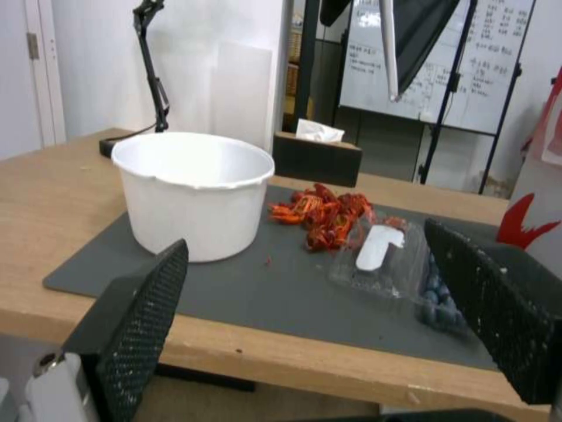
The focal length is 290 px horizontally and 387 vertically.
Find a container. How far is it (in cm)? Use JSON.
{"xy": [194, 186], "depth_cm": 32.1}
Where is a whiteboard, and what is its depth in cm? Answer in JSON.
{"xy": [500, 21], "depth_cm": 233.7}
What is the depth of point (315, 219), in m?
0.497
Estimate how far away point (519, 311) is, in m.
0.073
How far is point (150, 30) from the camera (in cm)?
80.1
